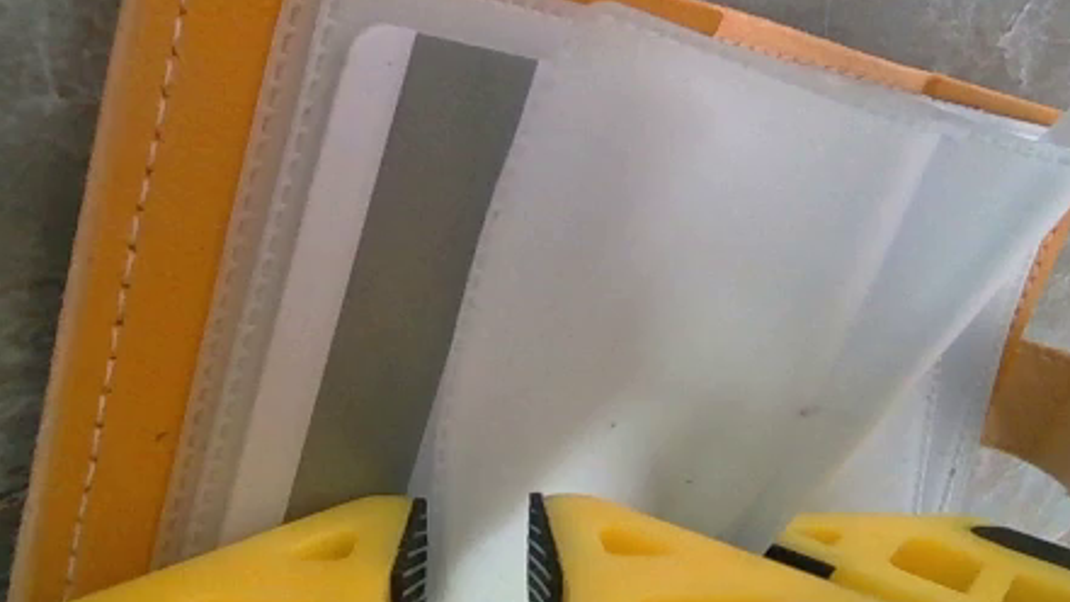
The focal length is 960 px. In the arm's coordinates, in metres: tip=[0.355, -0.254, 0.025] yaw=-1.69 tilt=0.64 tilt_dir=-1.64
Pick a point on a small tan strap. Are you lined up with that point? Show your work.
Small tan strap: at (1061, 411)
Spot straight below the gripper: (449, 510)
Error right in the image ~ 0.108 m
Error up in the image ~ -0.029 m, after correcting for the viewing angle (in raw pixels, the point is above the landing spot)
Image right, in the arm's axes = (cos(yaw), sin(yaw)) = (cos(-1.69), sin(-1.69)) = (-0.119, -0.993)
Image up, in the arm's axes = (-sin(yaw), cos(yaw)) = (0.993, -0.119)
Move = error right * image right + error up * image up = 0.108 * (-0.119, -0.993) + (-0.029) * (0.993, -0.119) = (-0.042, -0.104) m
Target = tip + move = (0.355, -0.254) + (-0.042, -0.104) = (0.313, -0.358) m
Distance to move = sqrt((-0.042)**2 + (-0.104)**2) = 0.112 m
Lined up (within 0.02 m)? 0.112 >= 0.02, so no
